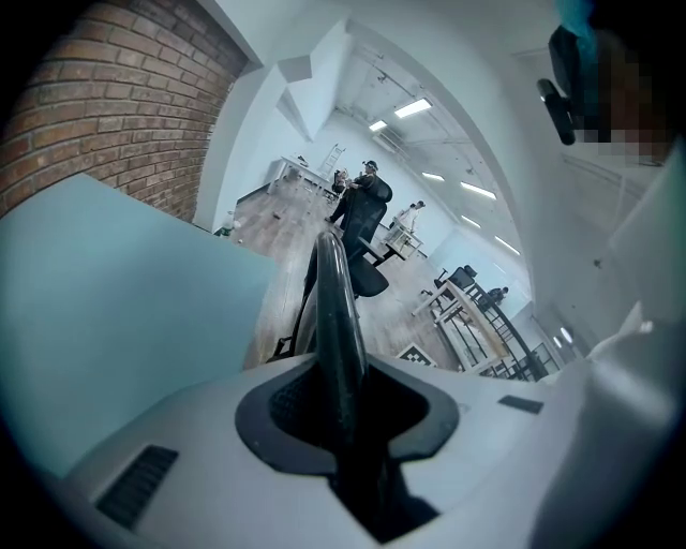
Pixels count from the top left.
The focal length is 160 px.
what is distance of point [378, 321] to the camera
6 feet
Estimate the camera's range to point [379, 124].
12 feet
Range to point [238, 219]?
6 feet
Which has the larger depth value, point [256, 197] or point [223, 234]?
point [256, 197]
